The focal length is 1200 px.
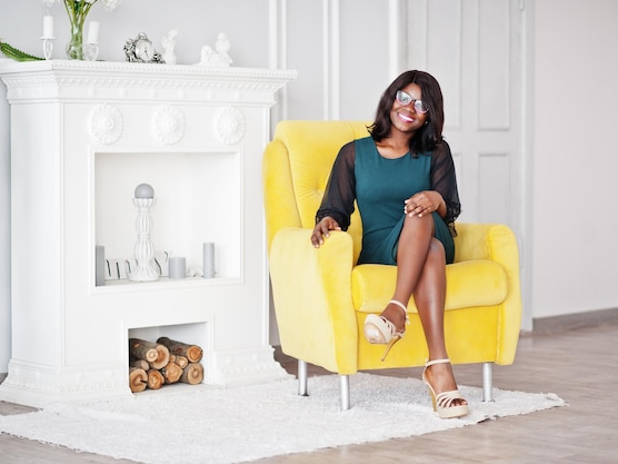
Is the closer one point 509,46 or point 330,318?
point 330,318

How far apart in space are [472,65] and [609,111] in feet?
4.01

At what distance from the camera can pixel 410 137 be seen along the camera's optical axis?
4277 millimetres

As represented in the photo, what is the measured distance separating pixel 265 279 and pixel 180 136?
27.7 inches

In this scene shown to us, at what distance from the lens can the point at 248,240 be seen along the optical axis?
4863 millimetres

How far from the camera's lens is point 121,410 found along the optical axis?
4129mm

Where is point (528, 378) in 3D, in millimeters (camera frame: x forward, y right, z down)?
(4812, 882, 589)

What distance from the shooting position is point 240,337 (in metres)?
4.82

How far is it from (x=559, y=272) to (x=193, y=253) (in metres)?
2.45

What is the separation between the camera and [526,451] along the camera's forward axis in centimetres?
346

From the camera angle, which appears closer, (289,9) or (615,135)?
(289,9)

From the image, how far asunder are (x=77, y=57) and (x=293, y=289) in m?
1.19

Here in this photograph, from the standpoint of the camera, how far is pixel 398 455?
341cm

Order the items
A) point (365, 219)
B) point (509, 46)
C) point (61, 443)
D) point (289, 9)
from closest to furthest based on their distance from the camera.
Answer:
point (61, 443) → point (365, 219) → point (289, 9) → point (509, 46)

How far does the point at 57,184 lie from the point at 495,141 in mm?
2670

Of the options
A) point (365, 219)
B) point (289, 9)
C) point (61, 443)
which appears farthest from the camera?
point (289, 9)

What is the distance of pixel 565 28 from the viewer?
6.53 metres

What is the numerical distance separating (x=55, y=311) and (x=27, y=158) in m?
0.58

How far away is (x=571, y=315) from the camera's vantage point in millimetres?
6613

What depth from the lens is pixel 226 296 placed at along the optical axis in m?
4.77

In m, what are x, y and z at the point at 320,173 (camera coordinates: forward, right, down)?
(4.50, 0.04, -0.22)

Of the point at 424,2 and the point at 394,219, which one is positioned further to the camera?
the point at 424,2

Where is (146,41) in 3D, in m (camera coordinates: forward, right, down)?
(4.62, -0.63, -0.73)
